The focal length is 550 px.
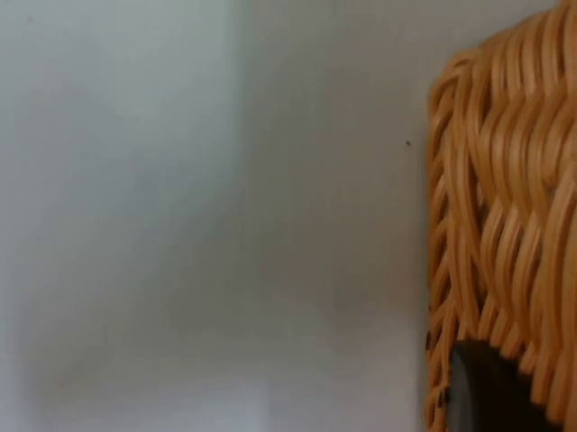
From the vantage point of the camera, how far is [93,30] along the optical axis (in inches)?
3.71

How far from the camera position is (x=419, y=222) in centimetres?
14.0

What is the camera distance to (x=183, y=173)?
0.108m

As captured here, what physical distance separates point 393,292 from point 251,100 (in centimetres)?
6.3

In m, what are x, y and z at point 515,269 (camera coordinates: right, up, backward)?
(0.041, -0.008, -0.103)

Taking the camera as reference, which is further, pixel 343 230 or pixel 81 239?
pixel 343 230

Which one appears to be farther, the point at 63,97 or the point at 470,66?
the point at 470,66

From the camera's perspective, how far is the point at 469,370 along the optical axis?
0.358ft

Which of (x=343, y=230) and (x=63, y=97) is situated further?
(x=343, y=230)

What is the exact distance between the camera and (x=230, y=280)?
0.119 meters

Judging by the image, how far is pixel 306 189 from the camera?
122mm

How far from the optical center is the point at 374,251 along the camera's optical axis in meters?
0.136

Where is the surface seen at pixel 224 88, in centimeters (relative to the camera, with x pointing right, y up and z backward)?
(-1.3, 2.7, -10.8)

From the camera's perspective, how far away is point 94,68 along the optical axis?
0.096m

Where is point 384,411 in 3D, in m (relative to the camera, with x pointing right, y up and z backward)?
(0.025, -0.050, -0.150)

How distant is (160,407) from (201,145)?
56 mm

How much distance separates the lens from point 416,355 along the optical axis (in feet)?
0.497

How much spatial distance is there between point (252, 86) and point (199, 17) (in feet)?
0.053

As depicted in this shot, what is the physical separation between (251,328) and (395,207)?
46mm

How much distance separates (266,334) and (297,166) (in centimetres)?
3.9
